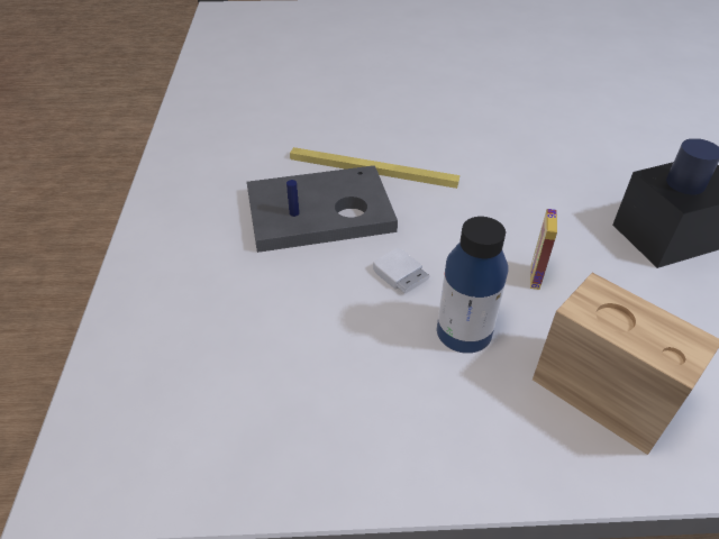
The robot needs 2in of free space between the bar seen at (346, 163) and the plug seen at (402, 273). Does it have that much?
yes
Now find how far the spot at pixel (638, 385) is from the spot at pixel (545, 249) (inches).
6
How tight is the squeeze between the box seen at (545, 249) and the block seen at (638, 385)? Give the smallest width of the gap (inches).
2
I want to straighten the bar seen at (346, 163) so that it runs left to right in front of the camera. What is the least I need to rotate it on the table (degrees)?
16
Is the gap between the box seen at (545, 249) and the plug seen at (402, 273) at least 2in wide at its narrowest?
yes
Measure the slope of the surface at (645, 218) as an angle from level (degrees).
90
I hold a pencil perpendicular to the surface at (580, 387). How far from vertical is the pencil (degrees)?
90
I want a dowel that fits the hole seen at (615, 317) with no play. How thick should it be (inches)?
1
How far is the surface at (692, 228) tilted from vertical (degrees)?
0
